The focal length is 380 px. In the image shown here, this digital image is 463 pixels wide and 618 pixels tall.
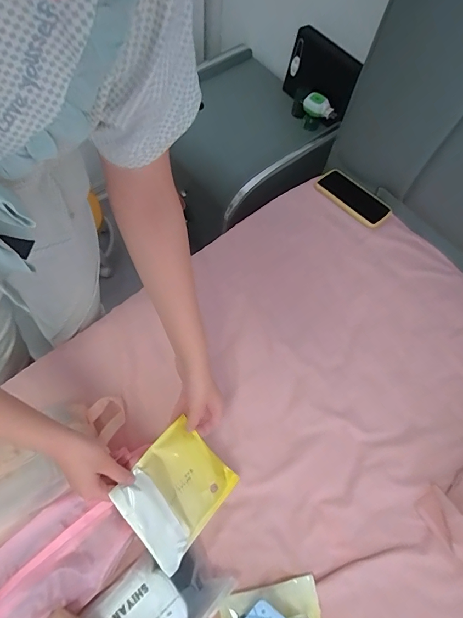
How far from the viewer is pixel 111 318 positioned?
0.716 meters

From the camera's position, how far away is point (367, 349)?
2.280 feet

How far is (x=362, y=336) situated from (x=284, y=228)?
277 millimetres

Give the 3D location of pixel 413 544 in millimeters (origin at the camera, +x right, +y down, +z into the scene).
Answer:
(276, 356, 576)

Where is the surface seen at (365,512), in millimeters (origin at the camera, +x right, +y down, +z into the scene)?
(208, 317, 593)

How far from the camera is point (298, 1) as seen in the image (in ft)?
3.277

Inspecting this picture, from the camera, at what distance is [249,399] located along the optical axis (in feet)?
2.143

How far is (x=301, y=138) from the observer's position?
117.8 centimetres

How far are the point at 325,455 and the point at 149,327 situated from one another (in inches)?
14.92

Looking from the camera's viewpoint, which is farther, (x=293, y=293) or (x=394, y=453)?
(x=293, y=293)

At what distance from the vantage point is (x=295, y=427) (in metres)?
0.642

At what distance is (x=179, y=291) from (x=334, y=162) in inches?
24.40

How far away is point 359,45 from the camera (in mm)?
912

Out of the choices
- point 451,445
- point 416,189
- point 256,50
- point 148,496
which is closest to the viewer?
point 148,496

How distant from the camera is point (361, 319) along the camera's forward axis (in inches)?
28.34

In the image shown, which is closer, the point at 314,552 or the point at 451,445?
the point at 314,552

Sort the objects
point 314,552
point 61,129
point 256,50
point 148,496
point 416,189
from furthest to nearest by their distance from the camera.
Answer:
point 256,50 > point 416,189 > point 314,552 > point 148,496 > point 61,129

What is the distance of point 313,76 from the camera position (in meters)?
1.029

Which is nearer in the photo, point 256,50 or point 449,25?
point 449,25

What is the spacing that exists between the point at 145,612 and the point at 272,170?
3.090 feet

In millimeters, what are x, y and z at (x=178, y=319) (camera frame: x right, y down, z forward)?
(-66, 13, 472)

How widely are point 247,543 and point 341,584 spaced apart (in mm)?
148

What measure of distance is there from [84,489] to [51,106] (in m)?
0.400
